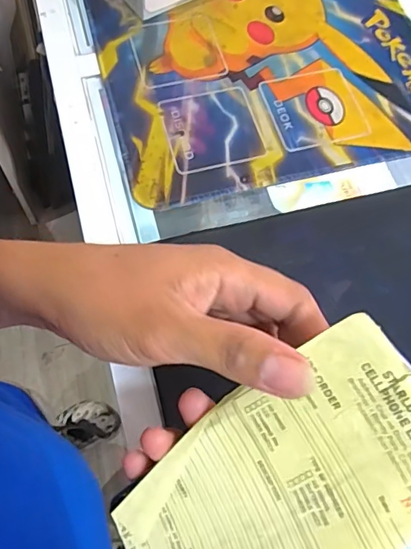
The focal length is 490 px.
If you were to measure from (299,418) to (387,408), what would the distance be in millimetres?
36

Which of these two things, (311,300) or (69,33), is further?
(69,33)

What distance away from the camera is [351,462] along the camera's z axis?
8.45 inches

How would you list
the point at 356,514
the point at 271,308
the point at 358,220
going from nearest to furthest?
the point at 356,514 < the point at 271,308 < the point at 358,220

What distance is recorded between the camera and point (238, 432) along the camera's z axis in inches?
9.14

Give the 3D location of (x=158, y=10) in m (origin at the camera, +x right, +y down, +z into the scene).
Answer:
(-0.044, -0.245, 0.421)

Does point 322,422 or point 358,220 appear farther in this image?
point 358,220

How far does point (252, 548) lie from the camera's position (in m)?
0.22

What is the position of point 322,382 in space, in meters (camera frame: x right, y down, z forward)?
(0.049, 0.044, 0.221)

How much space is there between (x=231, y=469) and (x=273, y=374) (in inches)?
2.13

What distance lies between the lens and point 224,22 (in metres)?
0.43

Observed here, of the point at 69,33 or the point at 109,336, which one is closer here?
the point at 109,336

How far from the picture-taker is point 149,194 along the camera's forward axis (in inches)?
14.43

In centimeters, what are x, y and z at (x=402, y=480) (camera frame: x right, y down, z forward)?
(7.4, 7.6, 20.5)

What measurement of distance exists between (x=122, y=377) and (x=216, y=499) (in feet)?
0.37

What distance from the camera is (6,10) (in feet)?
4.22

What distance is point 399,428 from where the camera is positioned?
8.26 inches

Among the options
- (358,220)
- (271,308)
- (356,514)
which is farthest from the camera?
(358,220)

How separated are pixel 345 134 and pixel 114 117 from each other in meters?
0.19

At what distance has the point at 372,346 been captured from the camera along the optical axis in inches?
8.43

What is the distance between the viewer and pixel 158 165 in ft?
1.24

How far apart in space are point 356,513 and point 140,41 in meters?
0.39

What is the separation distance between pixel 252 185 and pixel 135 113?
0.374ft
